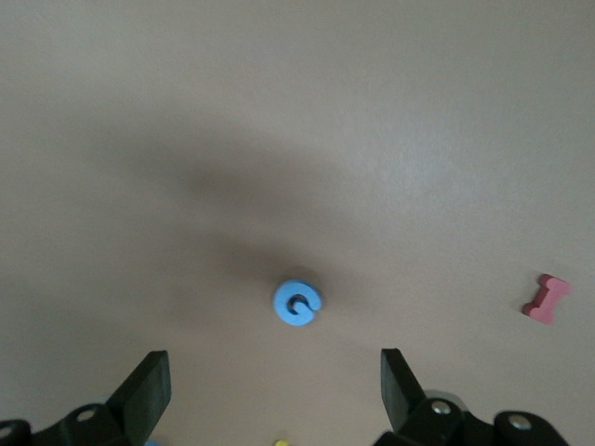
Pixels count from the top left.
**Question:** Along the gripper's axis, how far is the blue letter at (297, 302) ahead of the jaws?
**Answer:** About 4 in.

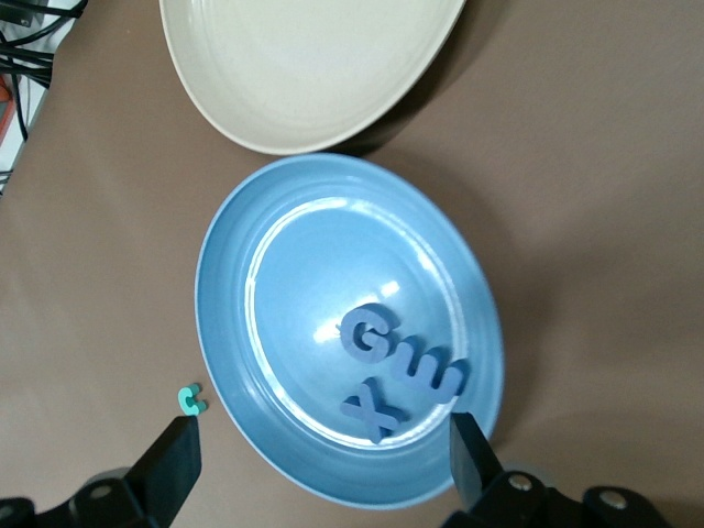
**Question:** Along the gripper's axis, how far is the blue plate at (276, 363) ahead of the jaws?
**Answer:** About 5 in.

